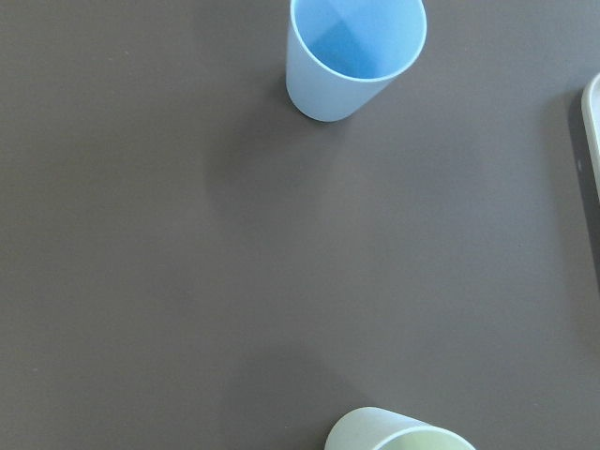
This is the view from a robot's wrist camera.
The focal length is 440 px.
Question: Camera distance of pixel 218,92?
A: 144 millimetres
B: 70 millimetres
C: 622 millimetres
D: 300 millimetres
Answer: D

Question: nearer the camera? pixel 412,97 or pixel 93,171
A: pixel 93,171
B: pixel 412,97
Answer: A

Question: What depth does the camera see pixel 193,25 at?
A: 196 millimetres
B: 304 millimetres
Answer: B

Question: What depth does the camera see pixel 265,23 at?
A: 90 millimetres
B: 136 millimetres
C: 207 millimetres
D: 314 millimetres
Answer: D

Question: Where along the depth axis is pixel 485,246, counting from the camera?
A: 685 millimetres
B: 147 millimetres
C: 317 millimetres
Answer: C

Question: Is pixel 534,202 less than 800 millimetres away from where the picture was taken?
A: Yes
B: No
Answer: A

